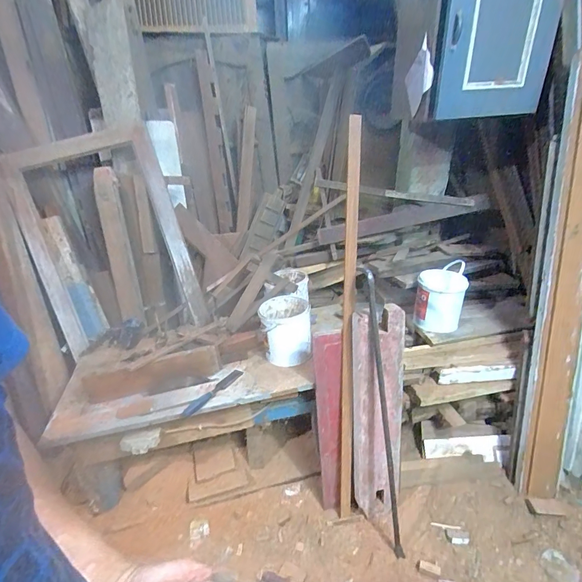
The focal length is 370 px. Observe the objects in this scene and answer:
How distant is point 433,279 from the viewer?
4.812 feet

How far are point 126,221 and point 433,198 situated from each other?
1465 millimetres

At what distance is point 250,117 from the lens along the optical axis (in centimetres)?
201.7

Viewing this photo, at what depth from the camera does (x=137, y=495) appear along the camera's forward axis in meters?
1.33

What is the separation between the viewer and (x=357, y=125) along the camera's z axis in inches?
39.27

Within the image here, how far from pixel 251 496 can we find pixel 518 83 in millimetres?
1797

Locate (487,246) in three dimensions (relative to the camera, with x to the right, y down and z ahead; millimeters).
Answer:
(975, -221, 1840)

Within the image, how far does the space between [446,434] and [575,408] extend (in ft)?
1.58

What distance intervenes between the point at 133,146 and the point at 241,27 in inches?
43.76

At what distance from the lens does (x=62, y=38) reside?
1836 millimetres

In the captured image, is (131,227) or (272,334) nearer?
(272,334)

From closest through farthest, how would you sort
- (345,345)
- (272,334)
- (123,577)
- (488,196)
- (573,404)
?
(123,577) → (345,345) → (272,334) → (573,404) → (488,196)

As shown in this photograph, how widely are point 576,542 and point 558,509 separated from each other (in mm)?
107

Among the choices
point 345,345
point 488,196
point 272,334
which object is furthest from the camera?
point 488,196

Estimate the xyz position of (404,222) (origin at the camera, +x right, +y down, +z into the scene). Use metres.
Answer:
(0.553, -0.333, 1.803)

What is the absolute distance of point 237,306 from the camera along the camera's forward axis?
1.65 metres

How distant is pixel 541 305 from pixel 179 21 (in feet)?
7.63

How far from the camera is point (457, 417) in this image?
1.47 m

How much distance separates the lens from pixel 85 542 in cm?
39.2

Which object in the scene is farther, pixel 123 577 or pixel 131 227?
pixel 131 227

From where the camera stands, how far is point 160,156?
1.77m

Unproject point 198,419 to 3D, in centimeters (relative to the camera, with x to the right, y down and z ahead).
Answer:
(-29.9, 41.7, 120.0)
